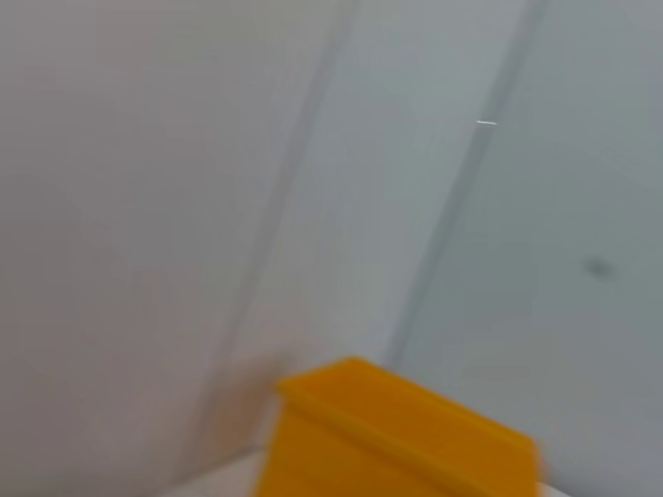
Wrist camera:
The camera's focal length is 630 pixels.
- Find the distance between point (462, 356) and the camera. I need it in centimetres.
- around 83.9 centimeters
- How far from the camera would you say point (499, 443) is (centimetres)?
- around 53.5 centimeters
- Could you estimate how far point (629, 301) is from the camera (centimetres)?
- around 75.2 centimeters
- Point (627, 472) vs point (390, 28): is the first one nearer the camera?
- no
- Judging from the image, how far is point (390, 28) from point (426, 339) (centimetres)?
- around 46.7 centimeters
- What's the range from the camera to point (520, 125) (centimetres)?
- around 79.4 centimeters
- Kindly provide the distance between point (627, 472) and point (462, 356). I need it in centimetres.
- around 23.0 centimeters
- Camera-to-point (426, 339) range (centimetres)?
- around 86.0 centimeters
